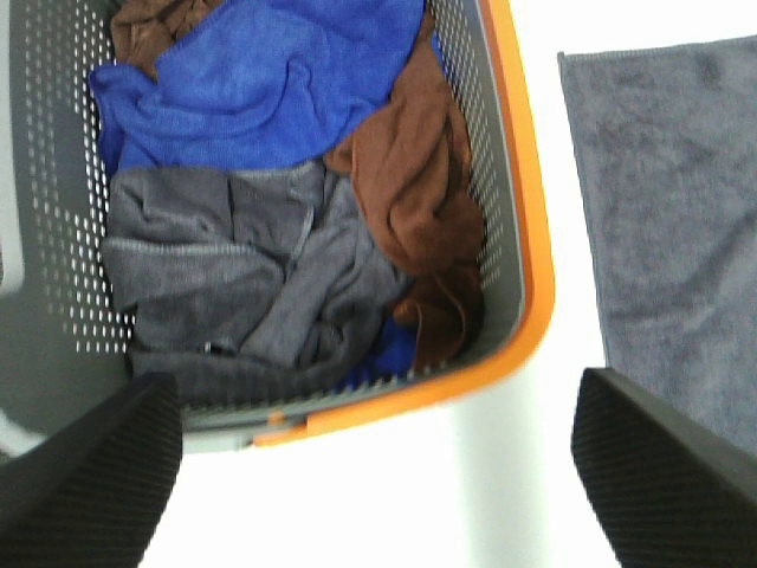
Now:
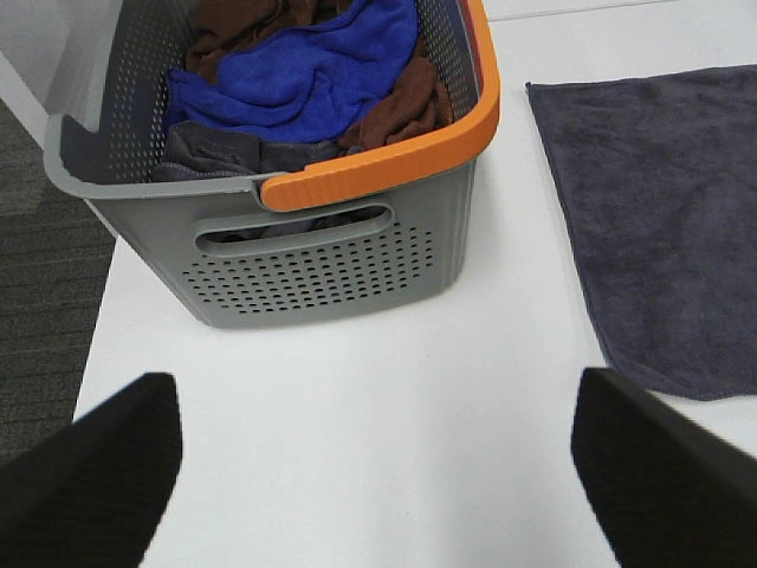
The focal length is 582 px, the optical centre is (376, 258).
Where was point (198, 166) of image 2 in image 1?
[155, 236]
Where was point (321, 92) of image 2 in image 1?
[297, 91]
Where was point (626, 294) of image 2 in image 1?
[650, 358]
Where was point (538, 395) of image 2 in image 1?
[549, 478]
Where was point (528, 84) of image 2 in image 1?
[560, 54]
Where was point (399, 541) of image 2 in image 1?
out of view
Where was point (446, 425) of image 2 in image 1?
[455, 510]
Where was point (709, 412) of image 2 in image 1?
hidden
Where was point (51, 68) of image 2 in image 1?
out of view
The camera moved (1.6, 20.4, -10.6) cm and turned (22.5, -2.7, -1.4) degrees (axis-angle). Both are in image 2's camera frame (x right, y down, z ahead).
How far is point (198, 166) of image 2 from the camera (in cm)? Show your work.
Match in image 1: (155, 236)
Lens distortion: small
Without the rotation = (155, 236) rotated by (-22.5, 2.7, 1.4) degrees = (171, 466)
Parallax in y = 466 - 166 = 300 px
Pixels from centre = 466 - 258 = 208 px
Depth = (focal length · move down - pixels from centre · move ahead) / parallax = (582 · 20.4 - 208 · (-10.6)) / 300 = (11872.8 - (-2204.8)) / 300 = 14077.6 / 300 = 46.9 cm
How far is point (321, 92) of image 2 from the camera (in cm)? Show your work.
Match in image 1: (297, 91)
Lens distortion: small
Without the rotation = (297, 91) rotated by (-22.5, 2.7, 1.4) degrees = (328, 323)
Parallax in y = 323 - 92 = 231 px
Pixels from centre = 323 - 258 = 65 px
Depth = (focal length · move down - pixels from centre · move ahead) / parallax = (582 · 20.4 - 65 · (-10.6)) / 231 = (11872.8 - (-689)) / 231 = 12561.8 / 231 = 54.4 cm
